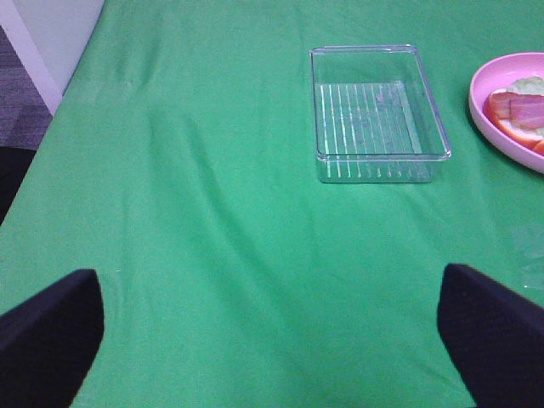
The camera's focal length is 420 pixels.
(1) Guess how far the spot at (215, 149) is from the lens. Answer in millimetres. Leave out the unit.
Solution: 493
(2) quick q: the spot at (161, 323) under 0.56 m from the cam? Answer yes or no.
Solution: Yes
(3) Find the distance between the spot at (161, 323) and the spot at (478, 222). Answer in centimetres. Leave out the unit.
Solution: 31.8
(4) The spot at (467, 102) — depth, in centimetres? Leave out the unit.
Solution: 53.5
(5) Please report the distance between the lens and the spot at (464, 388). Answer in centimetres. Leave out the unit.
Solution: 32.7
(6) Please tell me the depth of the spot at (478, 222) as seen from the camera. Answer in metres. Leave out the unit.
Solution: 0.422
